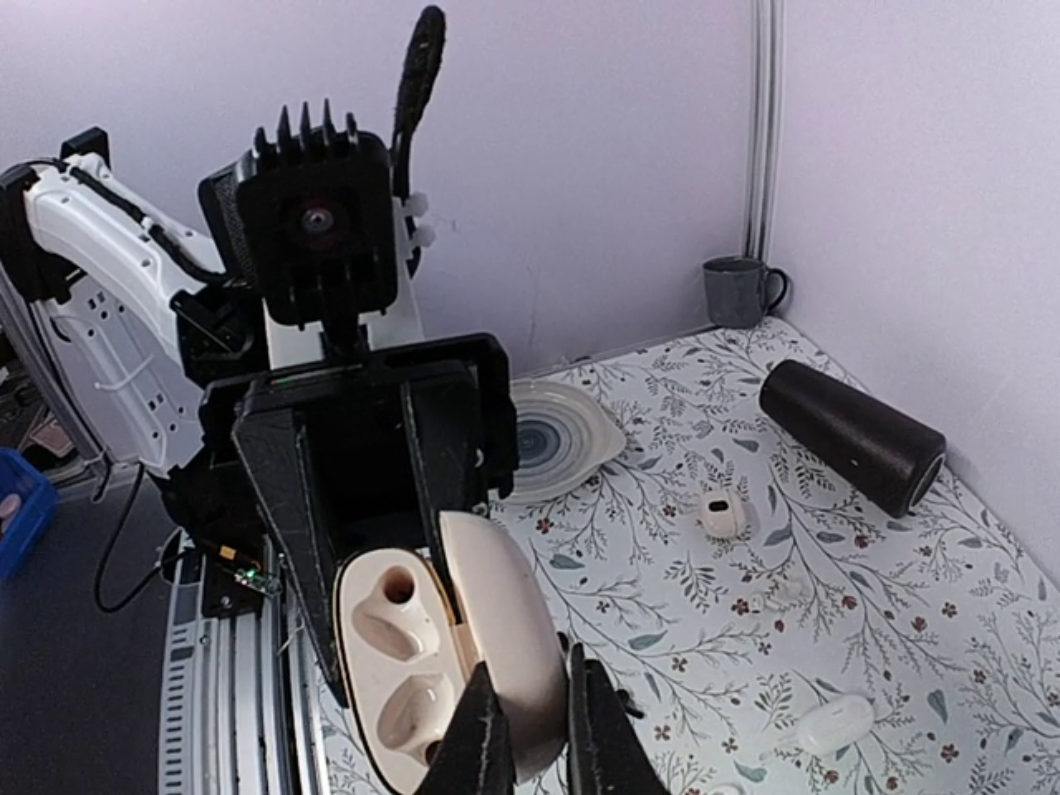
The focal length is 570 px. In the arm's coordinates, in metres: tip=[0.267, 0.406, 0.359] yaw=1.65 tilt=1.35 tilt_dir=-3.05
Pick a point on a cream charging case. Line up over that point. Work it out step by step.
Cream charging case: at (409, 661)
Spot straight below the gripper: (539, 683)
Error right in the picture ~ -0.025 m
Error up in the picture ~ 0.005 m
Picture right, in the arm's axes = (cos(yaw), sin(yaw)) = (cos(1.65), sin(1.65)) = (-0.079, 0.997)
Picture up, in the arm's axes = (-sin(yaw), cos(yaw)) = (-0.997, -0.079)
Move = error right * picture right + error up * picture up = -0.025 * (-0.079, 0.997) + 0.005 * (-0.997, -0.079) = (-0.003, -0.025) m
Goal = tip + move = (0.267, 0.406) + (-0.003, -0.025) = (0.264, 0.381) m
Distance to move = sqrt((-0.003)**2 + (-0.025)**2) = 0.025 m
Lined up already (within 0.02 m)? 0.025 >= 0.02, so no
